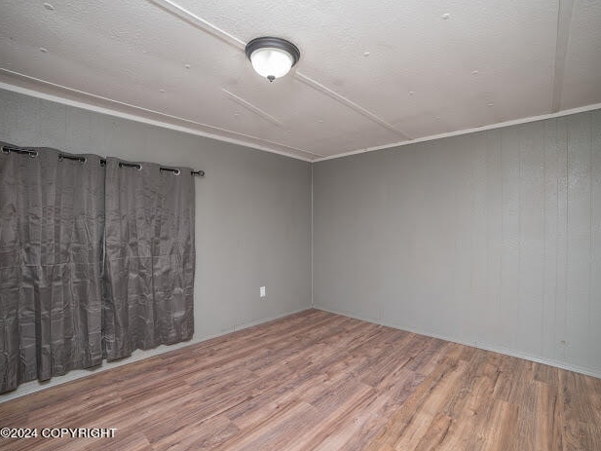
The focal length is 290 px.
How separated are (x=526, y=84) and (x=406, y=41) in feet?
3.93

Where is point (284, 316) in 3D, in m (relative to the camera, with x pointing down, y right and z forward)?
(1.33, -0.23, 4.29)

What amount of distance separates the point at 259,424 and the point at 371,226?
2.78m

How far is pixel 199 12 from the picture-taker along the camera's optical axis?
4.81 feet

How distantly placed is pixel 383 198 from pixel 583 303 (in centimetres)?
223

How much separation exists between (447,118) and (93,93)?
10.4 ft

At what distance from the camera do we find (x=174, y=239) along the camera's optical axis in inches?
121

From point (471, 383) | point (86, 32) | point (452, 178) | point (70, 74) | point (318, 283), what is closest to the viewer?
point (86, 32)

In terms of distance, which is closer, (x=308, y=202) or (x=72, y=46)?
(x=72, y=46)

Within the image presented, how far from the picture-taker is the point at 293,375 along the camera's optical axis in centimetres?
261

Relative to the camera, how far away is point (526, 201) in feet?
9.60

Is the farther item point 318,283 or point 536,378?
point 318,283

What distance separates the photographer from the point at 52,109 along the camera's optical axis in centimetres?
241

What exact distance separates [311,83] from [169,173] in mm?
1753

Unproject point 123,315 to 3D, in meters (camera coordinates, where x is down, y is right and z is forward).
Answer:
(0.83, -1.64, 2.71)

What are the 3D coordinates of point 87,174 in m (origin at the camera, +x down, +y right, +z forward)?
(-0.44, -1.83, 2.52)

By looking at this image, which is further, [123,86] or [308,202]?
[308,202]

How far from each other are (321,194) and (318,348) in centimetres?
234

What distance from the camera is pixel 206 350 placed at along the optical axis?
10.3 ft

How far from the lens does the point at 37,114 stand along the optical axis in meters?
2.34

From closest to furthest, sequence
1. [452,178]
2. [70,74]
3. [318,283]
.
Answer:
1. [70,74]
2. [452,178]
3. [318,283]

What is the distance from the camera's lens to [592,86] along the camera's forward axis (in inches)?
87.9

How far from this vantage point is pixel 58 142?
8.01 ft
